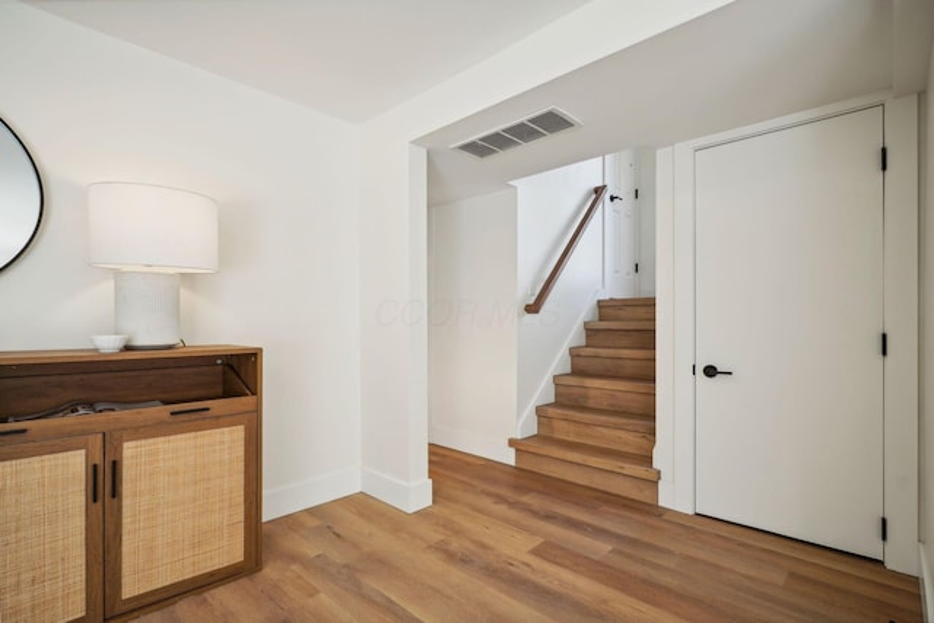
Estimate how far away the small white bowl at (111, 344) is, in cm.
174.2
